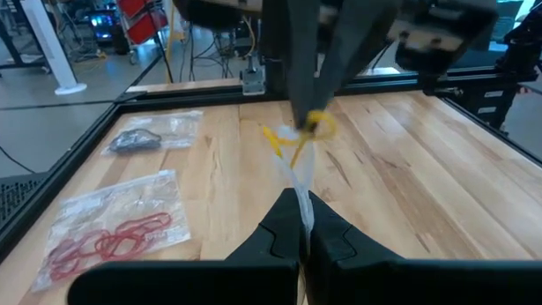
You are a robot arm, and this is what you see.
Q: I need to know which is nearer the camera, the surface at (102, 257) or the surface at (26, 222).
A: surface at (102, 257)
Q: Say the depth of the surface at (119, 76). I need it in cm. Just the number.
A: 356.0
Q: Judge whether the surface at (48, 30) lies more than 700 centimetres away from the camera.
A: no
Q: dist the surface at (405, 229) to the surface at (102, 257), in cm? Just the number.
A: 35.4
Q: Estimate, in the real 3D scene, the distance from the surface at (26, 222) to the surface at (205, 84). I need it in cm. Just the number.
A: 52.3
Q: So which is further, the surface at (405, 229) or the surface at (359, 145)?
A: surface at (359, 145)
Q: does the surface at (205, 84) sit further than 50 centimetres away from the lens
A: yes
